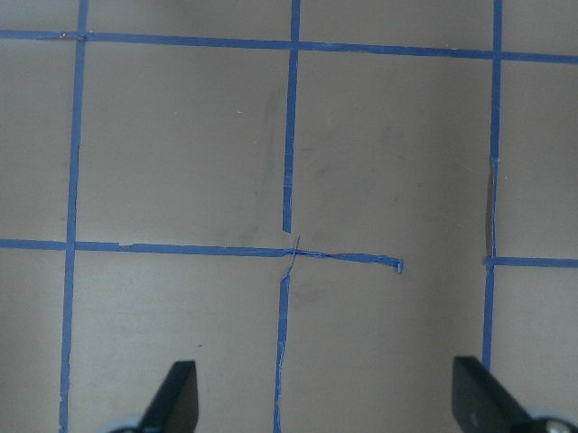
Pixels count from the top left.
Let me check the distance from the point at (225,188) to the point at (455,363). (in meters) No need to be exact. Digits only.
0.37
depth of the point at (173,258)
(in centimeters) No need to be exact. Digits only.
48
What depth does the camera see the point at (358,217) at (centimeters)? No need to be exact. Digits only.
48
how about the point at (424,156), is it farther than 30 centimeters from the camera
yes
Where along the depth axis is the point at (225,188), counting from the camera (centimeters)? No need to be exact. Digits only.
48
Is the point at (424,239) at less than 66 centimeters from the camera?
yes
